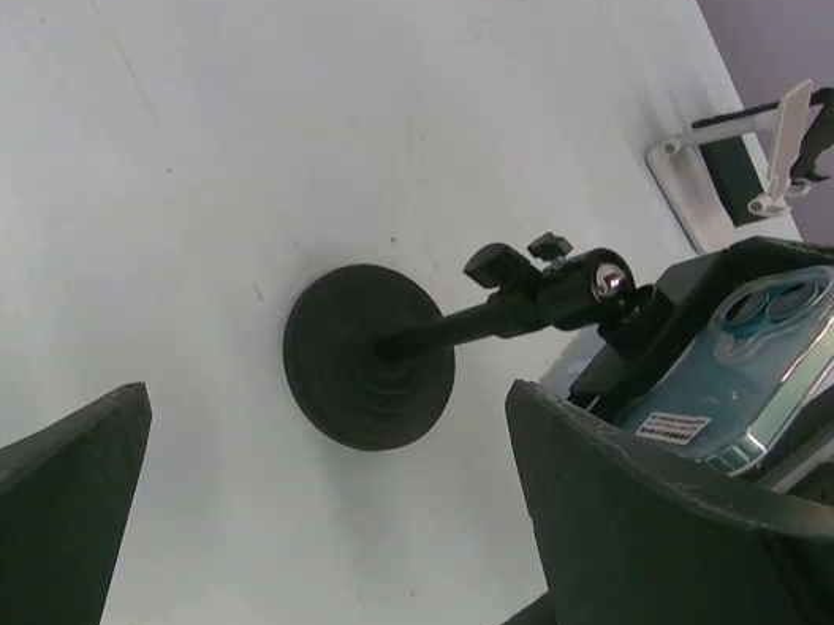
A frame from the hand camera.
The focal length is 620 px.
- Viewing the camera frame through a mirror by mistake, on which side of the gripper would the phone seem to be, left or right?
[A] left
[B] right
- A
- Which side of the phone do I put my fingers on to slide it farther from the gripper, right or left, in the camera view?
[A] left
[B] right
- A
